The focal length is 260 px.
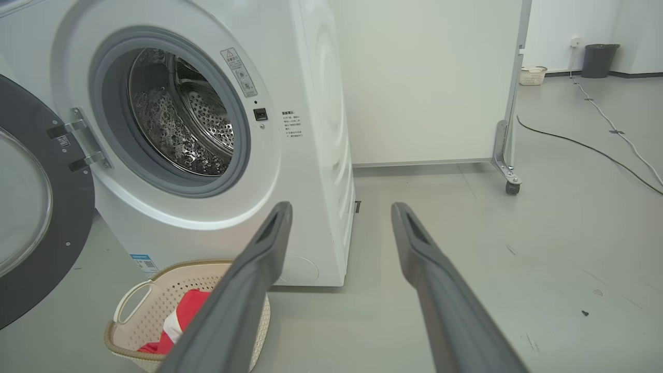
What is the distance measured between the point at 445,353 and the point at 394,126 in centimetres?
97.1

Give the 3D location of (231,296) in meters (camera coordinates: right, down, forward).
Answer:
(-0.024, 0.027, 0.063)

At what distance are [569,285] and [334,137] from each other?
25.06 inches

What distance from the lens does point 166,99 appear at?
69.2 cm

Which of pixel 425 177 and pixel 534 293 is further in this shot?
pixel 425 177

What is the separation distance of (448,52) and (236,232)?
2.732 feet

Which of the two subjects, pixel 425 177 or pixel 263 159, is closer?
pixel 263 159

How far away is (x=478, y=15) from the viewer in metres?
0.741

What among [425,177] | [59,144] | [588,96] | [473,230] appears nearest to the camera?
[59,144]

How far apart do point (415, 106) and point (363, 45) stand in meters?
0.278

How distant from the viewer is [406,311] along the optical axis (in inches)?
21.83

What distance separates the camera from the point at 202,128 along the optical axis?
0.752m

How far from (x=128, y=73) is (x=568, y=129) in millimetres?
1860

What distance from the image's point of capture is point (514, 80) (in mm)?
817

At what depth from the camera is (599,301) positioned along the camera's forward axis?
510mm

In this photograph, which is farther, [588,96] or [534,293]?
[588,96]

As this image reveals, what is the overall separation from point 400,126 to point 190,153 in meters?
0.712

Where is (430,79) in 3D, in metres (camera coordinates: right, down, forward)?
(0.344, -0.364, 0.858)

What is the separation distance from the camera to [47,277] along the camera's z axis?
1.353 feet

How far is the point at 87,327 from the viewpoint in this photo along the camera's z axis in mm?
608

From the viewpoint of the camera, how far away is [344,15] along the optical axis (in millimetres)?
793

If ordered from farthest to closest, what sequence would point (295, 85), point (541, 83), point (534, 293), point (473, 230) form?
1. point (541, 83)
2. point (473, 230)
3. point (534, 293)
4. point (295, 85)

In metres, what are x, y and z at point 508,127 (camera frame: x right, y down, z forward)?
(0.647, -0.212, 0.902)
